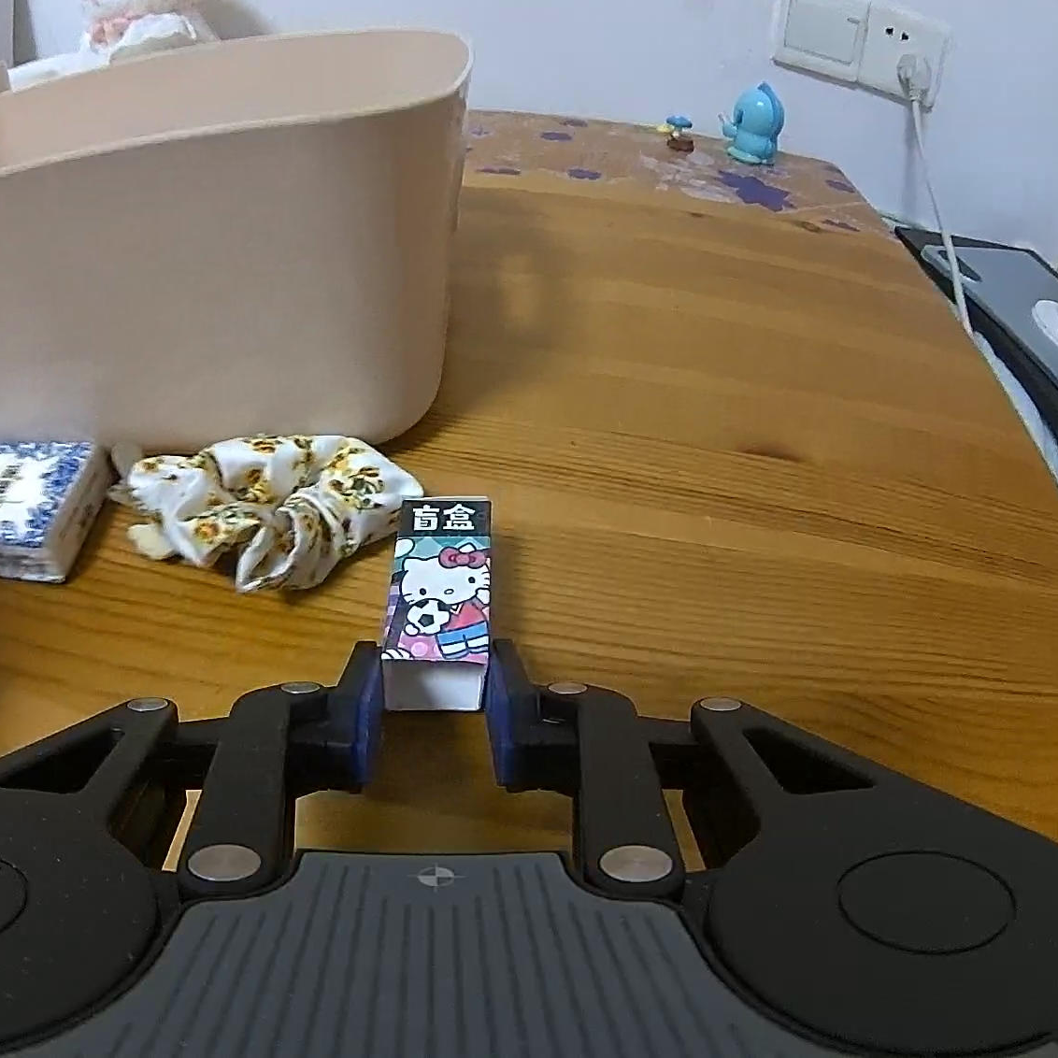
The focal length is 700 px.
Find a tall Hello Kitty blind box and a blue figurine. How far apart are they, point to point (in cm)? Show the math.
Tall Hello Kitty blind box: pixel (436, 634), depth ≈ 13.9 cm
Blue figurine: pixel (758, 119), depth ≈ 47.1 cm
Offset across the image ≈ 43.2 cm
Depth offset = 47.1 - 13.9 = 33.2 cm
Total distance = √(offset across the image² + depth offset²) = √(43.2² + 33.2²) = 54.5 cm
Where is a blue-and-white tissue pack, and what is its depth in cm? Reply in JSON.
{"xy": [10, 507], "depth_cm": 19.2}
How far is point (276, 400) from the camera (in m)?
0.209
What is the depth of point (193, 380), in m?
0.201
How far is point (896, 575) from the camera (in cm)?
19.6
